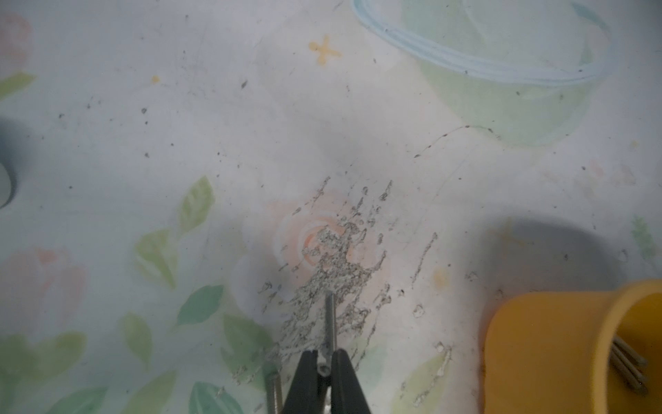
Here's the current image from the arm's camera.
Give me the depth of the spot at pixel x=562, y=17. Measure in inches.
8.8

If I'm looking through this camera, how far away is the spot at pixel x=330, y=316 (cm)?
13.9

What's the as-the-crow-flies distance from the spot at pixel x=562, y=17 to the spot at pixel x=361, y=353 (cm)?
34.1

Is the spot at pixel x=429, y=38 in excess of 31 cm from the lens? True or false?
False

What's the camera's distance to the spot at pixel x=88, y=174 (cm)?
12.8

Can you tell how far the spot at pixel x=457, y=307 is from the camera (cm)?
15.6

